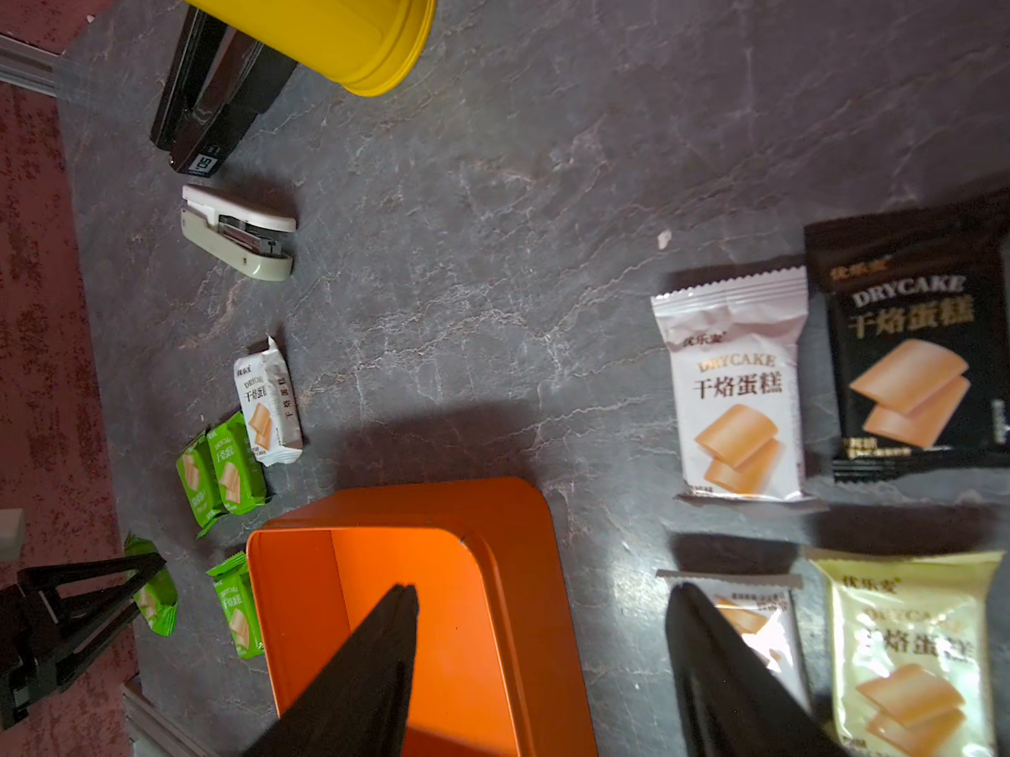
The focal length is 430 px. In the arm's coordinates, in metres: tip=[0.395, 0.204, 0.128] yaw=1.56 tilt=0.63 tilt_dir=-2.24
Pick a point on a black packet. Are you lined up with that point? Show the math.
Black packet: pixel (908, 269)
Where the gripper would land if lowered straight down: (665, 468)
Error right in the image ≈ 0.078 m
Error up in the image ≈ 0.078 m
Image right, in the arm's axes = (cos(yaw), sin(yaw)) = (cos(1.56), sin(1.56)) = (0.011, 1.000)
Image up, in the arm's axes = (-sin(yaw), cos(yaw)) = (-1.000, 0.011)
Move = error right · image right + error up · image up = 0.078 · (0.011, 1.000) + 0.078 · (-1.000, 0.011) = (-0.077, 0.079) m
Target = tip + move = (0.395, 0.204) + (-0.077, 0.079) = (0.318, 0.283) m
Length of the move = √((-0.077)² + 0.079²) = 0.110 m
Lined up (within 0.02 m)? 0.110 ≥ 0.02, so no
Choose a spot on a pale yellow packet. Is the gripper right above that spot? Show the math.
Pale yellow packet: pixel (908, 605)
Where the gripper would land if lowered straight down: (665, 468)
Error right in the image ≈ 0.086 m
Error up in the image ≈ -0.028 m
Image right, in the arm's axes = (cos(yaw), sin(yaw)) = (cos(1.56), sin(1.56)) = (0.011, 1.000)
Image up, in the arm's axes = (-sin(yaw), cos(yaw)) = (-1.000, 0.011)
Move = error right · image right + error up · image up = 0.086 · (0.011, 1.000) + (-0.028) · (-1.000, 0.011) = (0.029, 0.086) m
Target = tip + move = (0.395, 0.204) + (0.029, 0.086) = (0.424, 0.290) m
Length of the move = √(0.029² + 0.086²) = 0.091 m
Lined up (within 0.02 m)? 0.091 ≥ 0.02, so no
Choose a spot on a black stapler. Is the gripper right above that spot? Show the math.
Black stapler: pixel (226, 80)
Where the gripper would land if lowered straight down: (665, 468)
Error right in the image ≈ -0.283 m
Error up in the image ≈ 0.211 m
Image right, in the arm's axes = (cos(yaw), sin(yaw)) = (cos(1.56), sin(1.56)) = (0.011, 1.000)
Image up, in the arm's axes = (-sin(yaw), cos(yaw)) = (-1.000, 0.011)
Move = error right · image right + error up · image up = -0.283 · (0.011, 1.000) + 0.211 · (-1.000, 0.011) = (-0.214, -0.281) m
Target = tip + move = (0.395, 0.204) + (-0.214, -0.281) = (0.181, -0.077) m
Length of the move = √((-0.214)² + (-0.281)²) = 0.353 m
Lined up (within 0.02 m)? 0.353 ≥ 0.02, so no
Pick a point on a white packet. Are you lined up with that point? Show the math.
White packet: pixel (260, 371)
Where the gripper would land if lowered straight down: (665, 468)
Error right in the image ≈ -0.293 m
Error up in the image ≈ 0.028 m
Image right, in the arm's axes = (cos(yaw), sin(yaw)) = (cos(1.56), sin(1.56)) = (0.011, 1.000)
Image up, in the arm's axes = (-sin(yaw), cos(yaw)) = (-1.000, 0.011)
Move = error right · image right + error up · image up = -0.293 · (0.011, 1.000) + 0.028 · (-1.000, 0.011) = (-0.031, -0.293) m
Target = tip + move = (0.395, 0.204) + (-0.031, -0.293) = (0.364, -0.089) m
Length of the move = √((-0.031)² + (-0.293)²) = 0.295 m
Lined up (within 0.02 m)? 0.295 ≥ 0.02, so no
